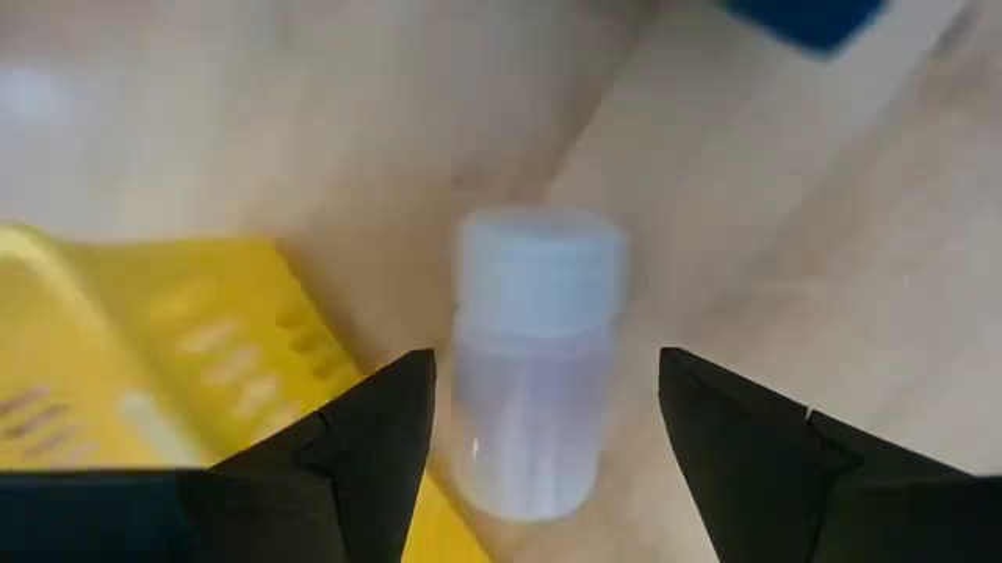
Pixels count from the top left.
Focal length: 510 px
Input: How much jaw opening does the small white capped bottle require?
Output: 3.9 cm
Input: Determine the length of the small white capped bottle.
Output: 7.5 cm
Input: Tell me how far into the scene the small white capped bottle sits, measured from the camera.
Output: 11.6 cm
